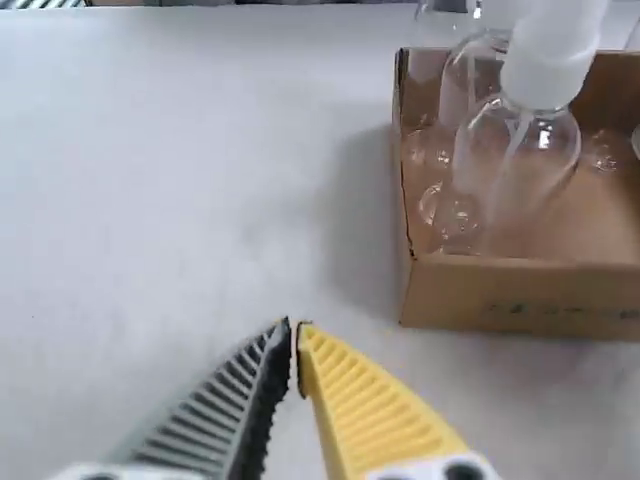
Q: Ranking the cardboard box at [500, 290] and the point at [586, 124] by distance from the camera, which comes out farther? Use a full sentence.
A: Between the cardboard box at [500, 290] and the point at [586, 124], the object deeper in the scene is the point at [586, 124].
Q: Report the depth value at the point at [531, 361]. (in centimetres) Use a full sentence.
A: In camera coordinates, the point at [531, 361] has a depth of 20.2 centimeters.
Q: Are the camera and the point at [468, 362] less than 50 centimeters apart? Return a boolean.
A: True
